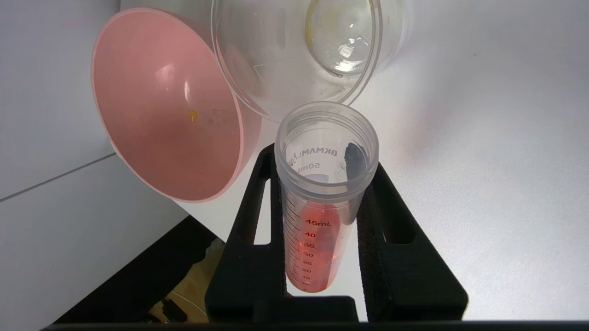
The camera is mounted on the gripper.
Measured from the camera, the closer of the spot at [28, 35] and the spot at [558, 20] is the spot at [558, 20].
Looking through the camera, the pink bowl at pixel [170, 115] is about 11.5 inches away.
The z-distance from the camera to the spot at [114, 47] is 9.1 inches.
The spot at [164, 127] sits 11.5 inches from the camera.
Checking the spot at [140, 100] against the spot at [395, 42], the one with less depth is the spot at [395, 42].
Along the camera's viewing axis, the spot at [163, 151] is 11.3 inches out.
